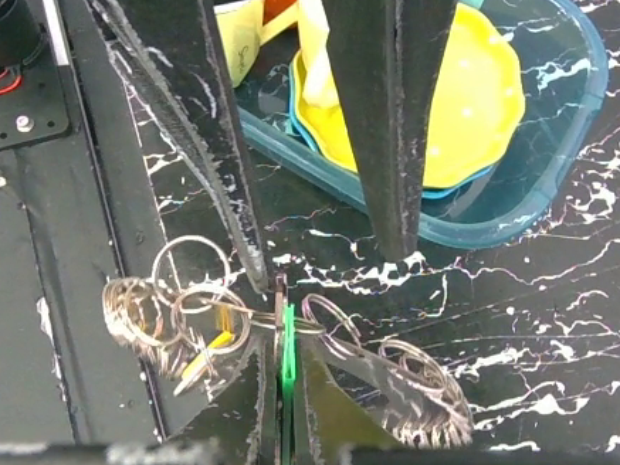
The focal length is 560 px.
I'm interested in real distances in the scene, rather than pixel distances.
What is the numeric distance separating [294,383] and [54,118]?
0.447m

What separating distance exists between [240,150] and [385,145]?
33mm

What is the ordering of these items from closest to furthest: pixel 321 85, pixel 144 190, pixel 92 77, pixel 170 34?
pixel 170 34 < pixel 321 85 < pixel 144 190 < pixel 92 77

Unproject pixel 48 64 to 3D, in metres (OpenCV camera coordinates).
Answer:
(-0.231, -0.149, 0.493)

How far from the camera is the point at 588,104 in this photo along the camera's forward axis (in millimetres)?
439

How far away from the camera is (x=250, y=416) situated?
0.090m

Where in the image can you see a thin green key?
[285, 336]

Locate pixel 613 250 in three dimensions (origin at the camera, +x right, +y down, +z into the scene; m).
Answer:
(0.266, 0.016, 0.493)

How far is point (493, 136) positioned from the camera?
474mm

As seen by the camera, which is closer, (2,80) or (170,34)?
(170,34)

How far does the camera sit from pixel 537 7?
1.574ft

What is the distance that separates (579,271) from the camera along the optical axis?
48.3 cm

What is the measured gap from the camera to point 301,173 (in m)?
0.482

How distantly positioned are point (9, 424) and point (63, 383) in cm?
4.7

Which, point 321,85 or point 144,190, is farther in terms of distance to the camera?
point 144,190

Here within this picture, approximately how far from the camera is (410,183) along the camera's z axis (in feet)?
0.419

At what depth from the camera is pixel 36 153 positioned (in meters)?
0.468

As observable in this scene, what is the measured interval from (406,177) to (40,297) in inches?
15.19
